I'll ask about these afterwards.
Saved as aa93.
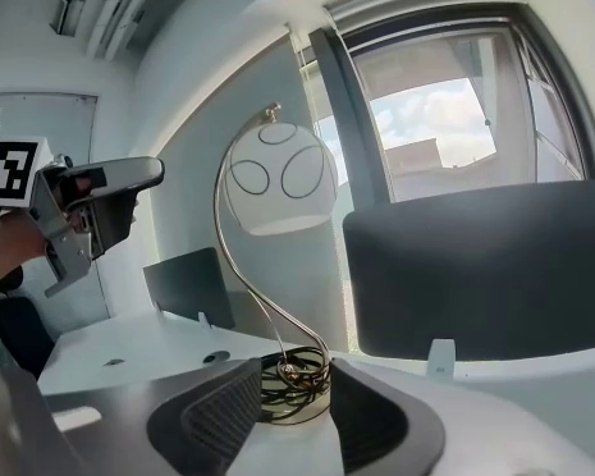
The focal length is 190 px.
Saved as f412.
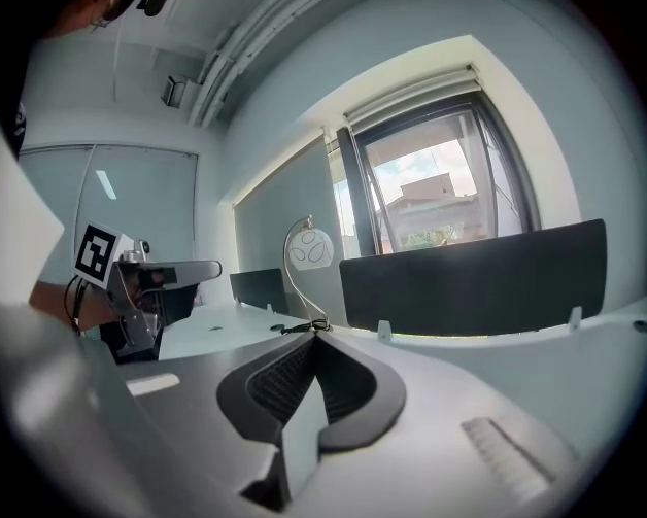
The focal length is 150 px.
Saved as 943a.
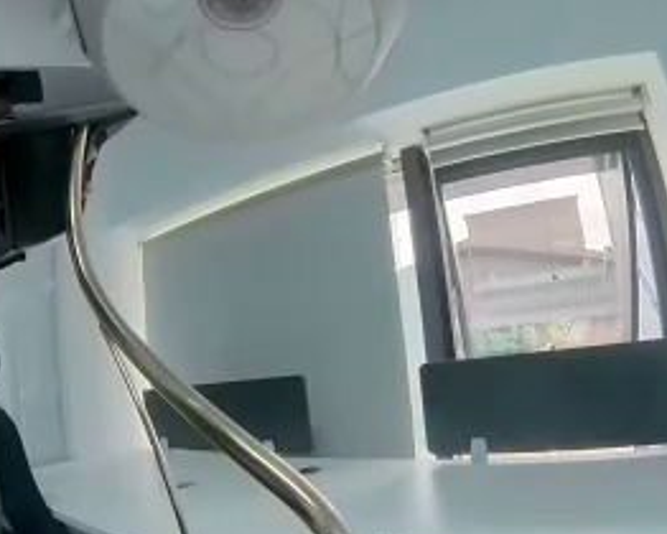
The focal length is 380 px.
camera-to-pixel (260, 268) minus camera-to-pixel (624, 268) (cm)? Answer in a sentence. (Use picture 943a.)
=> The depth offset of pixel (260, 268) relative to pixel (624, 268) is 39 centimetres.
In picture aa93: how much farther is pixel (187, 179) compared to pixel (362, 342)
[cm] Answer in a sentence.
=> Compared with pixel (362, 342), pixel (187, 179) is farther from the lens by 58 centimetres.
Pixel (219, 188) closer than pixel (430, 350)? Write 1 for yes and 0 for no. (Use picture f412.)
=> 0
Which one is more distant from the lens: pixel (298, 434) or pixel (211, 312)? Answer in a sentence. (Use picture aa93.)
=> Seen from the camera, of pixel (298, 434) and pixel (211, 312) the further one is pixel (211, 312).
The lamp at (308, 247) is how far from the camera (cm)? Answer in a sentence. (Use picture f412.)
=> The distance from the camera to the lamp at (308, 247) is 40 centimetres.
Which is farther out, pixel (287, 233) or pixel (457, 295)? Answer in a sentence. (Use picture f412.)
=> Between pixel (287, 233) and pixel (457, 295), the more distant from the lens is pixel (287, 233).
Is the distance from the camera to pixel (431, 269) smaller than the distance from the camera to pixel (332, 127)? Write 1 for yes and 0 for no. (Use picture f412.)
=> 1
